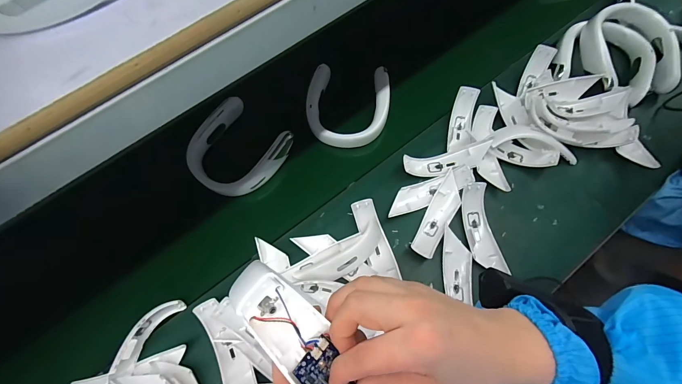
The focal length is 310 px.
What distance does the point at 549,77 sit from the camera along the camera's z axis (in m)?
0.681

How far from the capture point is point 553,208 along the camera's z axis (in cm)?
61.2

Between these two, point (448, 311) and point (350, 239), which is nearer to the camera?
point (448, 311)

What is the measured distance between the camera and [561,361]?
200mm

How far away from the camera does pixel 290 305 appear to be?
0.240 meters

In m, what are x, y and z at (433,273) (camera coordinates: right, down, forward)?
(0.173, 0.153, 0.577)

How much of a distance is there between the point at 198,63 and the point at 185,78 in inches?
0.63

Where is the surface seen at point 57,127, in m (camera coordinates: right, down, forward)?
(-0.193, -0.044, 0.211)

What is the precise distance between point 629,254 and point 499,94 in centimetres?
57.7

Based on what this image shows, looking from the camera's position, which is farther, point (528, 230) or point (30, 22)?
point (528, 230)

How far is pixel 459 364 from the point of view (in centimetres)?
18.1

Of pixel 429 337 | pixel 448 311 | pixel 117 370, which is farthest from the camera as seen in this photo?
pixel 117 370

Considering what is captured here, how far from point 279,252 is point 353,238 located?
15.0 centimetres

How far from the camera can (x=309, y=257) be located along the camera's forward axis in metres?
0.589

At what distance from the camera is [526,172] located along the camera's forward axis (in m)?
0.637

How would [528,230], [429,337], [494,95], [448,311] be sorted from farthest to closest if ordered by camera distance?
[494,95] > [528,230] > [448,311] > [429,337]

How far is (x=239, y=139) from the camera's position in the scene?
2.842ft

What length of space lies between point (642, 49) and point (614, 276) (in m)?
0.591

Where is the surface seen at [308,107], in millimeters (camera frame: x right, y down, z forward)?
(-74, -192, 700)

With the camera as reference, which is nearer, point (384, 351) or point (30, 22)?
point (384, 351)

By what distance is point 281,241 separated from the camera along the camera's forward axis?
0.611 meters

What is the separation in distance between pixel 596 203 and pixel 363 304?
2.166 feet

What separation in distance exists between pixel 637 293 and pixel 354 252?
39.0 cm
